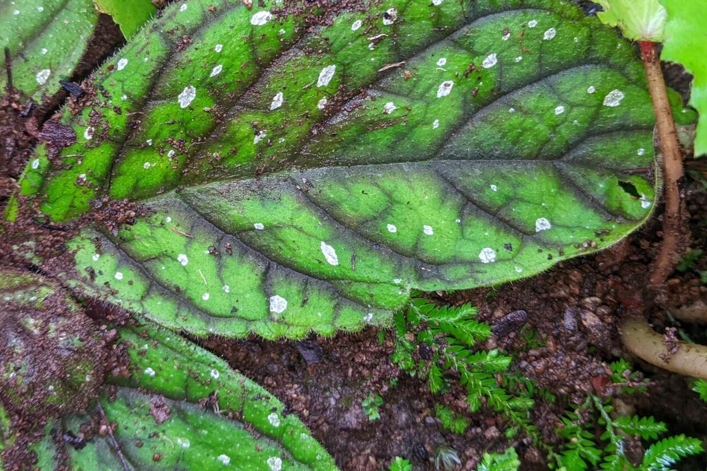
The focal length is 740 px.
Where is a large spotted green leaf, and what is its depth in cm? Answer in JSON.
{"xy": [344, 146], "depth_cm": 14.6}
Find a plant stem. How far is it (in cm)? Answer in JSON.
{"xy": [669, 165], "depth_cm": 13.8}
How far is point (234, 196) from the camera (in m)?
0.148
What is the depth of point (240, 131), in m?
0.146
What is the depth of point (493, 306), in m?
0.163
